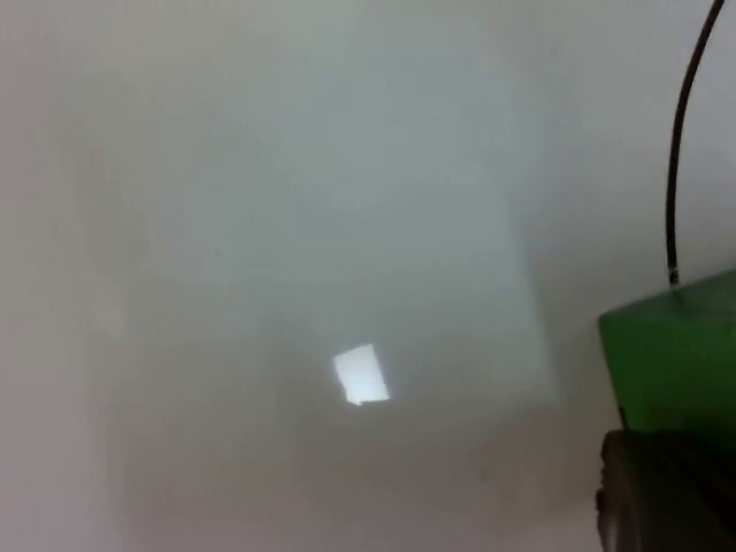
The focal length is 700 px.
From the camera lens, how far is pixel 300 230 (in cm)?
12.0

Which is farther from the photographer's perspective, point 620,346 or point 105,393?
point 620,346

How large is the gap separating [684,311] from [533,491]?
0.141ft

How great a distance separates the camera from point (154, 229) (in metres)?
0.113

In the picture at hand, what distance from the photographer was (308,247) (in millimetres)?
121

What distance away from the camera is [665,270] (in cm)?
14.3

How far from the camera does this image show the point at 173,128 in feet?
0.376

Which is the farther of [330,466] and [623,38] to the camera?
[623,38]

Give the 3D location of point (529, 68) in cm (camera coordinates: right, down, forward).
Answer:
(3.0, -4.2, 13.5)

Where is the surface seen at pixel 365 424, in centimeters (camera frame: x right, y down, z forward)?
(-0.1, 2.4, 12.3)

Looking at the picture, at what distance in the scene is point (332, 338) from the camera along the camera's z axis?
12.2 centimetres

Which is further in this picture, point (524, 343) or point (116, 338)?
point (524, 343)

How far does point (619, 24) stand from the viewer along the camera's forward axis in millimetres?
141

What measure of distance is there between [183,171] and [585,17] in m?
0.083

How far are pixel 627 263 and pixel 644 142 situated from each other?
2.5 cm

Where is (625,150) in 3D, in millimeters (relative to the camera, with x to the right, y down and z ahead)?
(50, -28, 141)

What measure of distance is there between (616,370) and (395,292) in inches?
1.78

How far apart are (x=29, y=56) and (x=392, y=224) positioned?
0.063 metres

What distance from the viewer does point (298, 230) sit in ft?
0.395

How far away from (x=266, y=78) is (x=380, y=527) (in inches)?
3.12

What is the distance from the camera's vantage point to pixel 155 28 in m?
0.114
